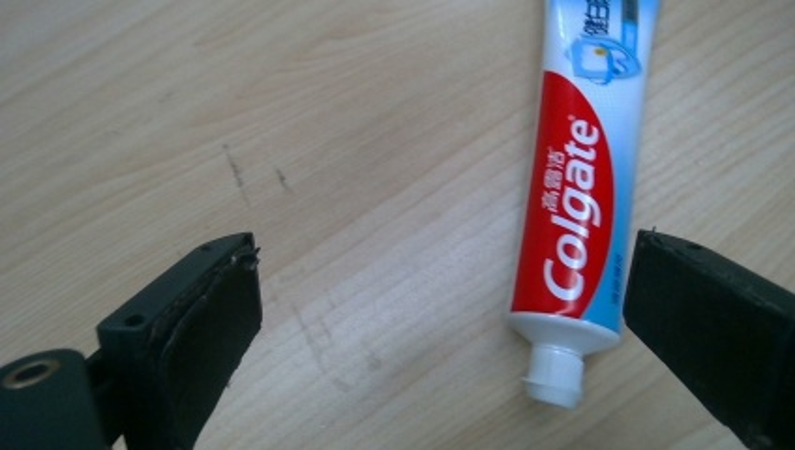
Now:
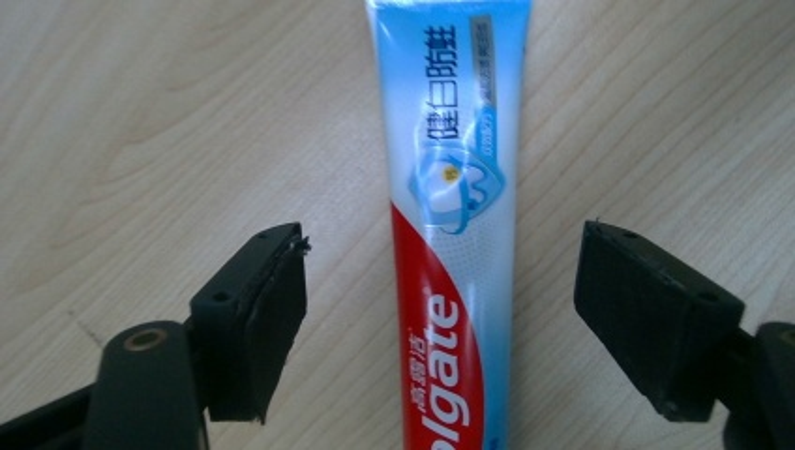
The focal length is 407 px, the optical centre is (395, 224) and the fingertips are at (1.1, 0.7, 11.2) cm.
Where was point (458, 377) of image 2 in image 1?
[593, 184]
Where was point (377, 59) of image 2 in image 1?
out of view
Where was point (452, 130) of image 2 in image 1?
[603, 31]
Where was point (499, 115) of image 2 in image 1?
[640, 30]
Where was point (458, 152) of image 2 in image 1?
[607, 42]
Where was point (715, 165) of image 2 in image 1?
out of view
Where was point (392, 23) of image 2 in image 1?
out of view
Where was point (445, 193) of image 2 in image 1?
[595, 60]
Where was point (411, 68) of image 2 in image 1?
out of view
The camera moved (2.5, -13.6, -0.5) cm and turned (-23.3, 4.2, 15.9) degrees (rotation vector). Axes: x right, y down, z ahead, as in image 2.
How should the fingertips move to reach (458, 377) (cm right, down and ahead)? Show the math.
Same point in image 1: (593, 184)
Lens distortion: small
With the camera's turn undone = (593, 184) rotated by (23.3, -4.2, -15.9) degrees = (541, -54)
Disparity in y = -54 - 377 = -431 px
Pixels from centre = -54 - 224 = -278 px
Depth = (focal length * move down - pixels from centre * move ahead) / disparity = (407 * (-13.6) - (-278) * (-0.5)) / (-431) = (-5535.2 - 139) / (-431) = -5674.2 / (-431) = 13.2 cm
Right of the camera = (x - centre x) * depth / focal length = (458 - 395) * 13.2 / 407 = 2.0 cm
Down from the camera = (y - centre y) * depth / focal length = (377 - 224) * 13.2 / 407 = 5.0 cm
From the fingertips = (right, down, depth) - fingertips = (2.0, 5.0, 13.2) - (1.1, 0.7, 11.2) = (0.9, 4.3, 2.0) cm
Between the fingers? no
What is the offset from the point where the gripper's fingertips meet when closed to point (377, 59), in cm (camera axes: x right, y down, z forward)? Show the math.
Same point in image 1: out of view, so can't triangulate
Depth: about 14.1 cm
Right of the camera = (x - centre x) * depth / focal length = (377 - 395) * 14.1 / 407 = -0.6 cm
Down from the camera = (y - centre y) * depth / focal length = (59 - 224) * 14.1 / 407 = -5.7 cm
From the fingertips = (right, down, depth) - fingertips = (-0.6, -5.7, 14.1) - (1.1, 0.7, 11.2) = (-1.7, -6.4, 2.9) cm
Between the fingers? no
